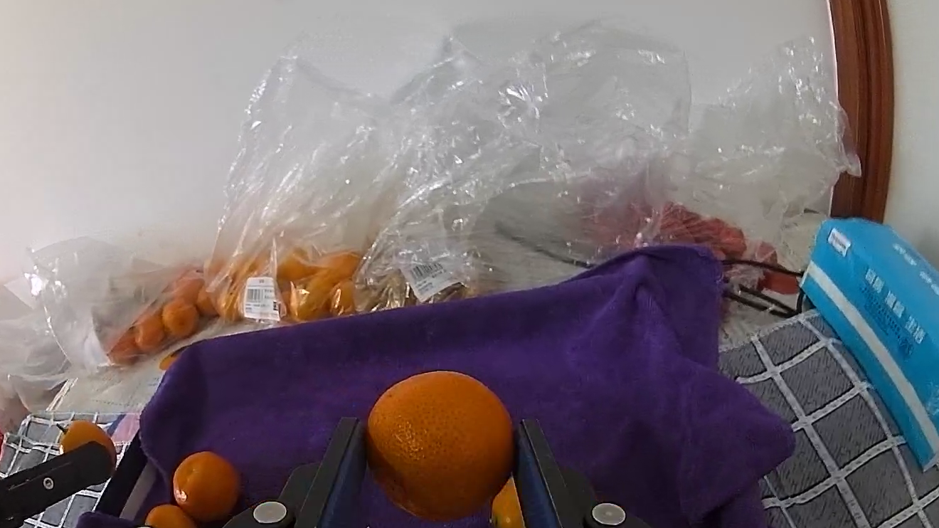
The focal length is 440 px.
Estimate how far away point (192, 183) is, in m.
0.412
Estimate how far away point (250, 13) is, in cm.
31.2
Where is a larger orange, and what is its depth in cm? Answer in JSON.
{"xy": [440, 433], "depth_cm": 9.9}
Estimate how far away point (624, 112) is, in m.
0.207
